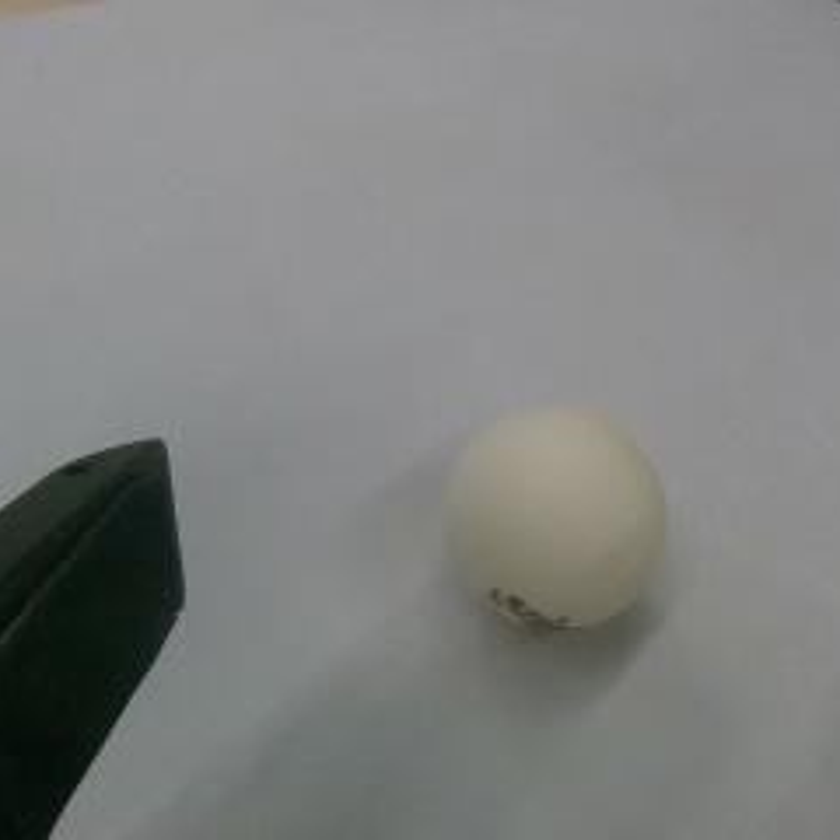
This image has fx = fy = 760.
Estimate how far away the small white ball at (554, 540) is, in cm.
13.0
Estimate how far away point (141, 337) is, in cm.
18.9
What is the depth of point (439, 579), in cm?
15.2
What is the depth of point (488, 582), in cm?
12.5
